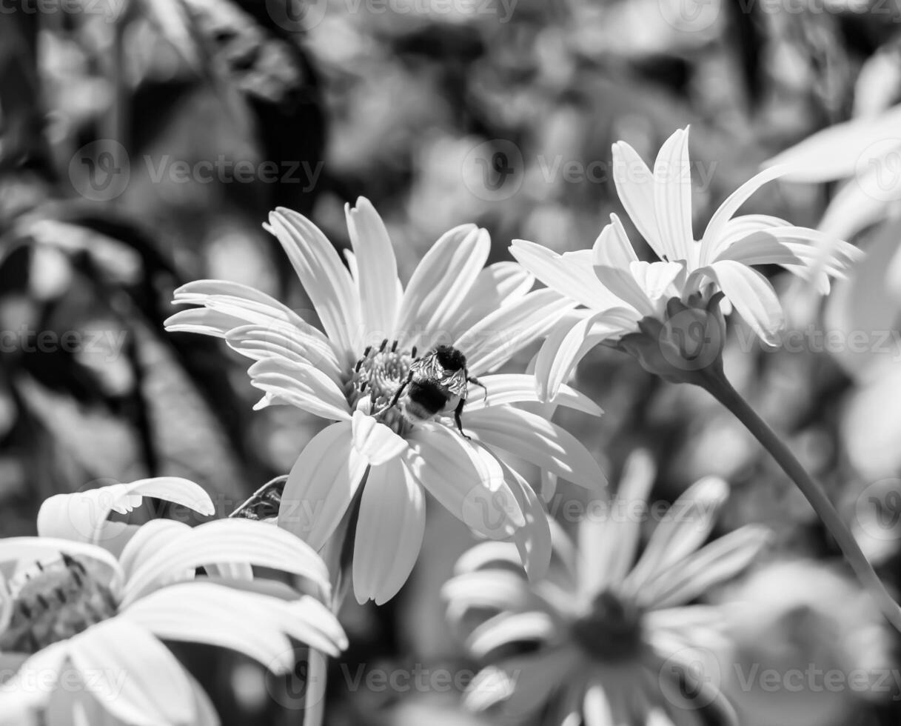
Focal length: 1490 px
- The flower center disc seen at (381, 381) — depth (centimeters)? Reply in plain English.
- I'd say 26.0 centimeters.
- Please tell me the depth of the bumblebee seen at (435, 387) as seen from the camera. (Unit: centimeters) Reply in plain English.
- Around 24.8 centimeters.
